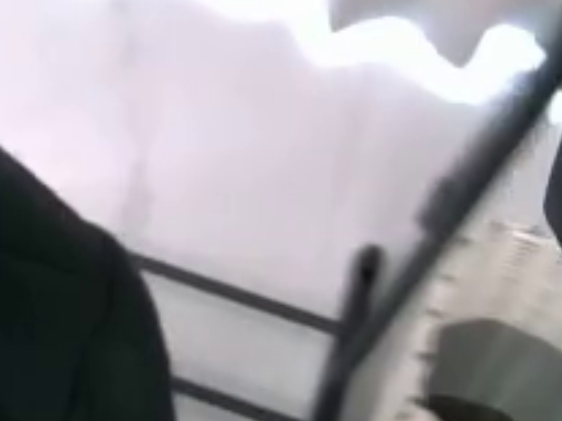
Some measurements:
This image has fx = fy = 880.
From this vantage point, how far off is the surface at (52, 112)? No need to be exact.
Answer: From the viewpoint of this photo, the surface at (52, 112) is 1.26 m away.
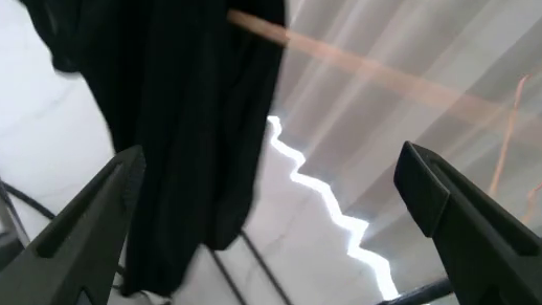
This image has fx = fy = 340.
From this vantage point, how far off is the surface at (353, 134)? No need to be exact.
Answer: From the viewpoint of this photo, the surface at (353, 134) is 1.34 m away.
